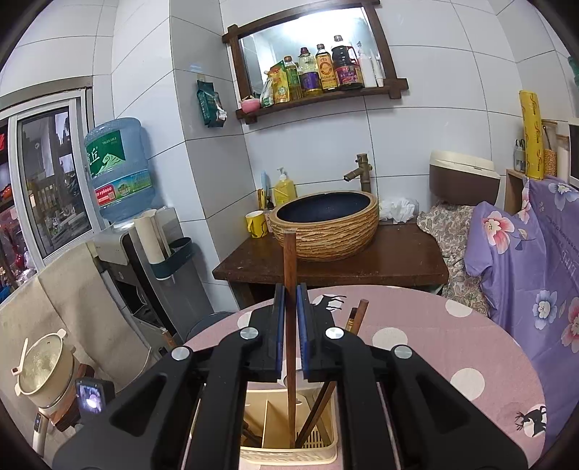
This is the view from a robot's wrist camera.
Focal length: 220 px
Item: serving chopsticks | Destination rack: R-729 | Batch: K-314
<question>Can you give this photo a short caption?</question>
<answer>Gripper above a utensil holder</answer>
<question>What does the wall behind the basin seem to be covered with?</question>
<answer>Glossy white and grey tiles</answer>
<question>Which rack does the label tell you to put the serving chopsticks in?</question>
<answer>R-729</answer>
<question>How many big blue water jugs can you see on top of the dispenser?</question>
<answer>There is one big blue water jug.</answer>
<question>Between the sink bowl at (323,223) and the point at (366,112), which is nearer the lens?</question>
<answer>the sink bowl at (323,223)</answer>
